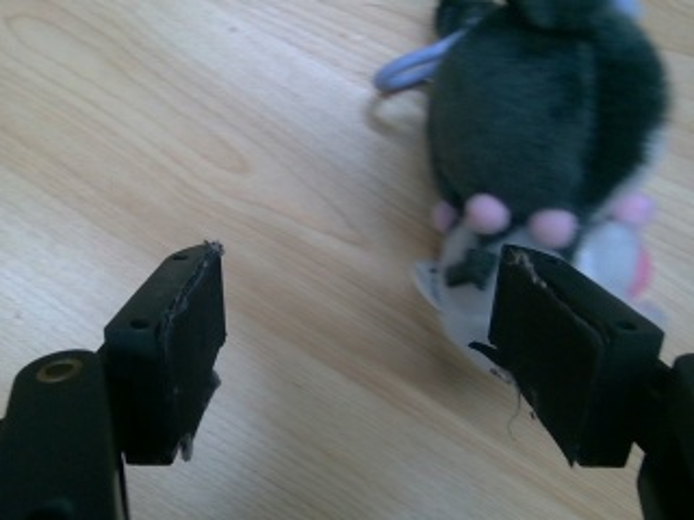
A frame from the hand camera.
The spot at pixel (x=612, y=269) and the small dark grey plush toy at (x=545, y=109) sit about 37mm from each other.
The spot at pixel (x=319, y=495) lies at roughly 152mm from the camera.
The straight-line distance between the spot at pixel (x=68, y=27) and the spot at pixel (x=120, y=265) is 90mm.
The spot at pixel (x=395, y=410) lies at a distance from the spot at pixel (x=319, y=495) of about 37mm.
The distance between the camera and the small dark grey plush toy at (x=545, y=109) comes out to 104mm.
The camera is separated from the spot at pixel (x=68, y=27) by 165mm.
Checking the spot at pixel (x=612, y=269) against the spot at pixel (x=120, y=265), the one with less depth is the spot at pixel (x=612, y=269).
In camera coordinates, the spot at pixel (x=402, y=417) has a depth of 157mm.
